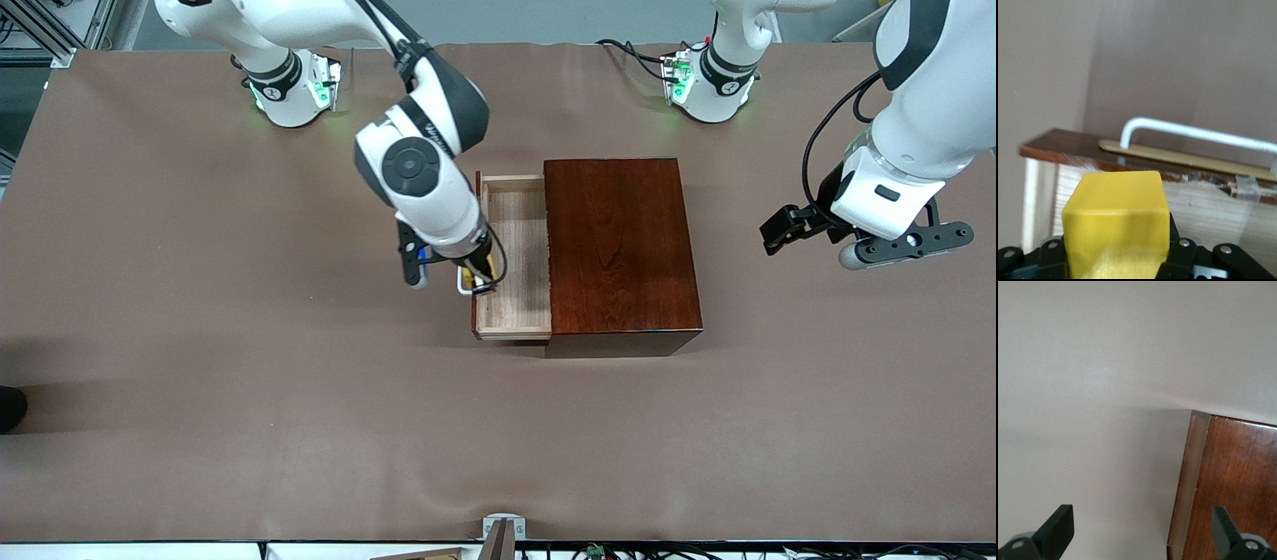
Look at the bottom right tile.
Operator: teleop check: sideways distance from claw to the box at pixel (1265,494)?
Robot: 17.2 centimeters right
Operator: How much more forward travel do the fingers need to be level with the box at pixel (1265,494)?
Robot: 18.2 centimeters
